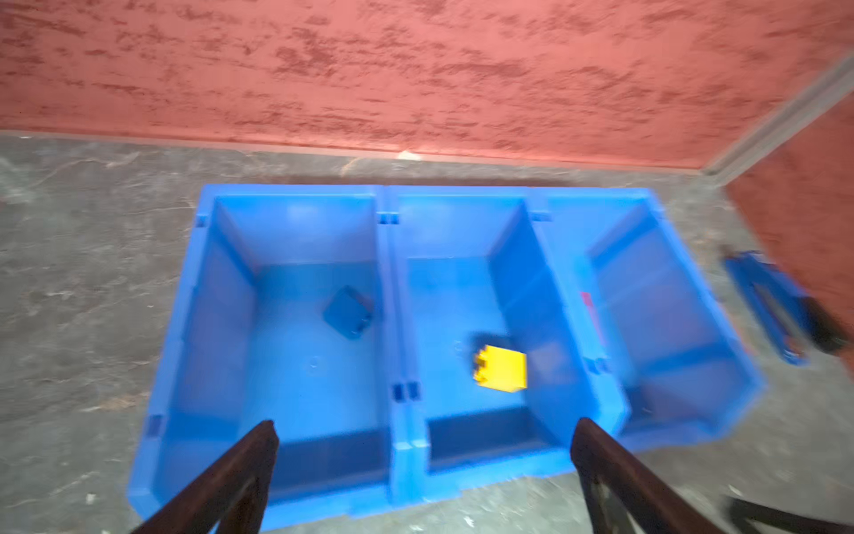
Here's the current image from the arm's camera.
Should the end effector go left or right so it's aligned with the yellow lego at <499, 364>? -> My answer: right.
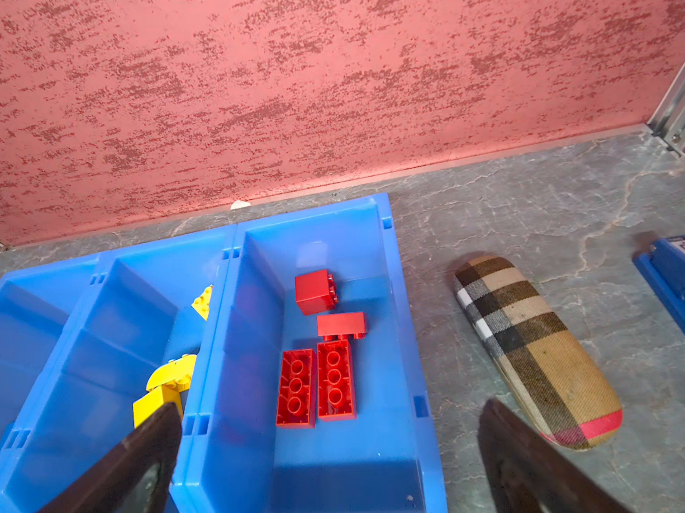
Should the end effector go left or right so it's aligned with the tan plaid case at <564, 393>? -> My answer: right.
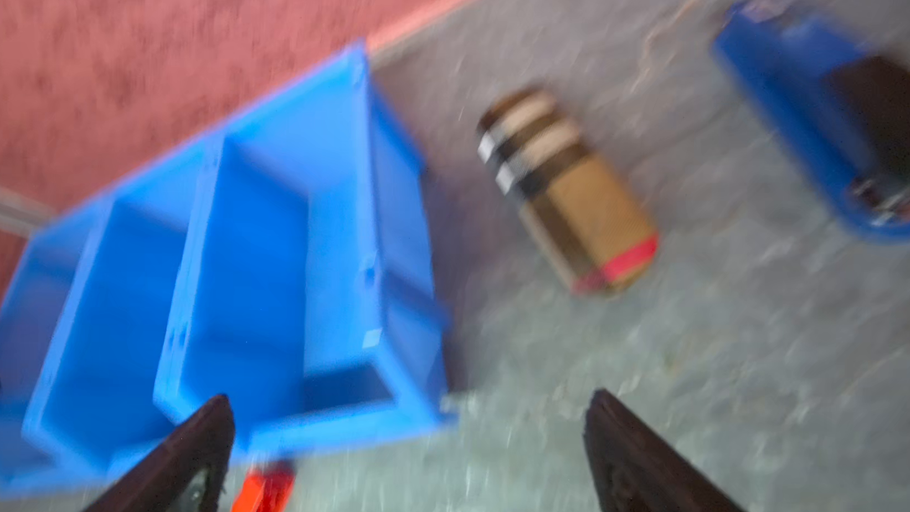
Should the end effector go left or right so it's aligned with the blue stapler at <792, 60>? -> My answer: right.
